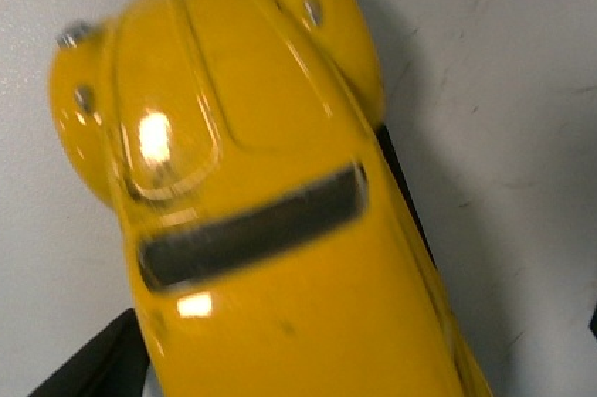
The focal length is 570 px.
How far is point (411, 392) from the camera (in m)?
0.08
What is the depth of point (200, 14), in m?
0.08
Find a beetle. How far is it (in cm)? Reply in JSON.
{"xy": [270, 270], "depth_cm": 7.5}
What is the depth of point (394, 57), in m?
0.10
